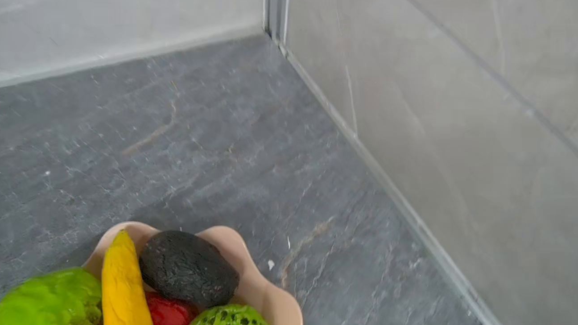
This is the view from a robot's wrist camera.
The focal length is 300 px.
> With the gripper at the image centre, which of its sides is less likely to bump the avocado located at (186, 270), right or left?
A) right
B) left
A)
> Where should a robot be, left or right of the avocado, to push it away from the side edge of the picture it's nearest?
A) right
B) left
B)
